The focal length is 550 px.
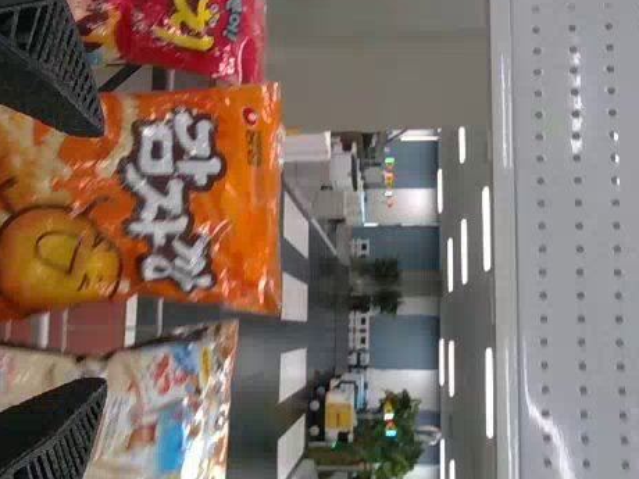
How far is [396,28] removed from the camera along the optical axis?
1.658 meters

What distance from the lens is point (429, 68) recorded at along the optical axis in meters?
1.849

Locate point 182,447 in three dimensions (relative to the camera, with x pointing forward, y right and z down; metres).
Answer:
(0.348, -0.088, 0.135)

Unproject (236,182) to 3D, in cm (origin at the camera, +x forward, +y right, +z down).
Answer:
(37.3, -5.6, -3.9)

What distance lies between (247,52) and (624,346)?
341 millimetres

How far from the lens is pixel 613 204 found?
0.378 m

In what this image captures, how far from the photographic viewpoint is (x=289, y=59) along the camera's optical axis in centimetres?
178.7

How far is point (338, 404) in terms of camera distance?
7480mm

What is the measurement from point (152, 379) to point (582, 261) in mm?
298

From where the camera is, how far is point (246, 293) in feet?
1.287

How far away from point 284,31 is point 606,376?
1.562m

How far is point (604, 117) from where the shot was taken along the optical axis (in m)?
0.386

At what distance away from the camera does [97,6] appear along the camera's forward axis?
0.350 meters

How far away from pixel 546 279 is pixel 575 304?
25mm

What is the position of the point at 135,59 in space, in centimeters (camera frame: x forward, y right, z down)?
(38.7, -13.0, -12.8)

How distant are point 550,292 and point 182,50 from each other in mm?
307

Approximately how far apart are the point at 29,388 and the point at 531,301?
0.321 metres

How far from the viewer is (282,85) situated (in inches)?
77.58
